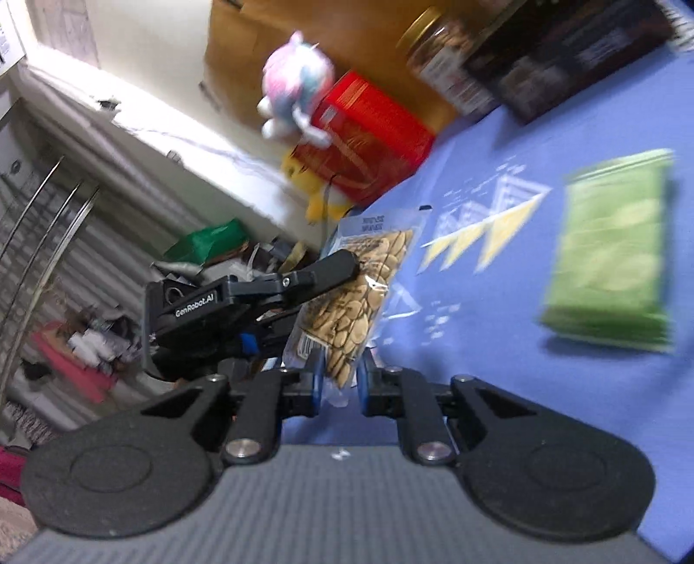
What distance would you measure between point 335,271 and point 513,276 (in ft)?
0.353

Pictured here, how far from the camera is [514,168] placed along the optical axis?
22.9cm

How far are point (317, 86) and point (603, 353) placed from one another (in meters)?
0.517

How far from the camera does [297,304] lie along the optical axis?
0.170m

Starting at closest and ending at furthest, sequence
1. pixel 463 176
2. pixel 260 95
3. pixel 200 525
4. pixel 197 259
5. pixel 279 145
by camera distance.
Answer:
pixel 200 525 → pixel 463 176 → pixel 260 95 → pixel 279 145 → pixel 197 259

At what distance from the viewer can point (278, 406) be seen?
0.075m

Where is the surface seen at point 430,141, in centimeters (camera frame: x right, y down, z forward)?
(16.2, -23.6, 50.5)

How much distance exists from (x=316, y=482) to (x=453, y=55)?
1.420 ft

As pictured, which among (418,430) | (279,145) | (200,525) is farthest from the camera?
(279,145)

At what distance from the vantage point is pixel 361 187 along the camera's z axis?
593mm

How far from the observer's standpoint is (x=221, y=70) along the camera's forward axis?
0.615 meters

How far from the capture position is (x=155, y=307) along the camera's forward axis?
0.725 ft

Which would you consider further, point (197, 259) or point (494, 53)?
point (197, 259)

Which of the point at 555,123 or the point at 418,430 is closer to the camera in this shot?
the point at 418,430

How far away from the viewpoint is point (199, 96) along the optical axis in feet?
2.401

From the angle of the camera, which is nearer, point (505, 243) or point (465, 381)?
point (465, 381)

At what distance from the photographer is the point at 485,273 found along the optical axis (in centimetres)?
20.2

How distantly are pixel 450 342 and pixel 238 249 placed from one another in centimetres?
92.1

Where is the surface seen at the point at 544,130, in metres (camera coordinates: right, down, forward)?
(0.175, -0.125, 0.210)

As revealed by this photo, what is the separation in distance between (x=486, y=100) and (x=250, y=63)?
50.6 centimetres

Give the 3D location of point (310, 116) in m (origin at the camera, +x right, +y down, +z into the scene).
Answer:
(-0.045, -0.266, 0.483)

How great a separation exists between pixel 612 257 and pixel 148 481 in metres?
0.148

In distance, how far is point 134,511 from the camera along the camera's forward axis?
0.033 metres
